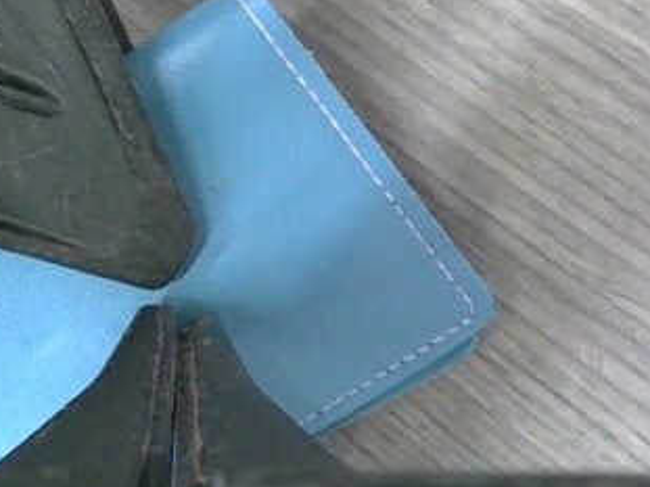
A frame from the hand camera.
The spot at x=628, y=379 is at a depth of 16.1 cm.
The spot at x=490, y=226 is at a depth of 16.5 cm.
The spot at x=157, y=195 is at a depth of 13.3 cm.
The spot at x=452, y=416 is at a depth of 16.8 cm.
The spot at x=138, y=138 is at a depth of 12.8 cm.
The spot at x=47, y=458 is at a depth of 8.2 cm.
